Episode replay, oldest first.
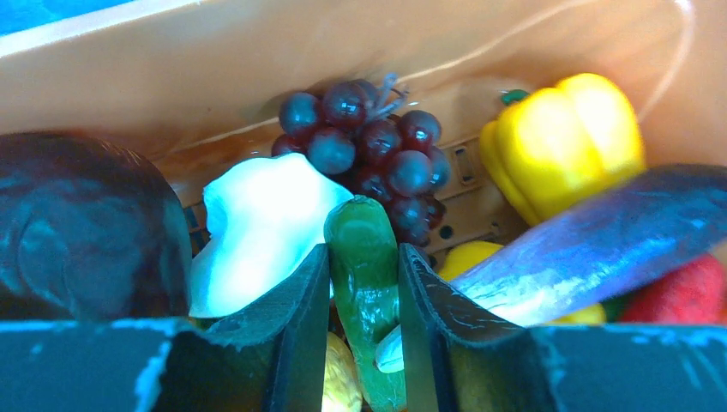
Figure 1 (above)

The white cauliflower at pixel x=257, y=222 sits 15 cm from the camera.
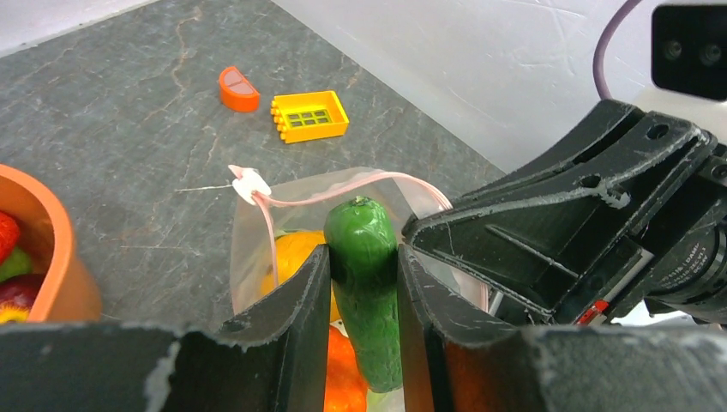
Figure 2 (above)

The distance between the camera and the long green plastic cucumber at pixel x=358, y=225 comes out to 14 cm.
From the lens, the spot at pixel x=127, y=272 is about 40 cm away.
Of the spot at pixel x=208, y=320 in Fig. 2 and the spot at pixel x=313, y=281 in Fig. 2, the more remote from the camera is the spot at pixel x=208, y=320 in Fig. 2.
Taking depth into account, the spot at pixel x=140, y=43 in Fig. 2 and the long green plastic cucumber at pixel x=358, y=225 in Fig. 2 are 60 cm apart.
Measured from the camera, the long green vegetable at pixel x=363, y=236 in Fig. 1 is 13 cm away.
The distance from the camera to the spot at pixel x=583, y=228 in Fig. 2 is 17 cm.
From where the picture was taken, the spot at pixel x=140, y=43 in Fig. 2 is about 55 cm away.
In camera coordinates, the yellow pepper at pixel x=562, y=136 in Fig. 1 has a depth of 18 cm.
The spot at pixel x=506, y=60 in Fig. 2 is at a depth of 58 cm.
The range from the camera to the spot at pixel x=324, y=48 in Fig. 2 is 68 cm.
